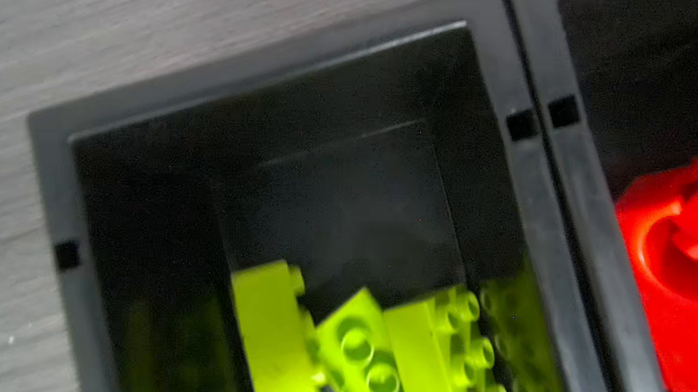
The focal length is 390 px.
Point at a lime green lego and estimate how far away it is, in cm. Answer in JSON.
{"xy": [276, 325], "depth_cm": 13.4}
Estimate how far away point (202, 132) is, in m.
0.11
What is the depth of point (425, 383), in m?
0.13
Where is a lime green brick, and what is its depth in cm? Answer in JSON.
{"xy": [441, 351], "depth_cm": 12.8}
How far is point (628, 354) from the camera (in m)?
0.09
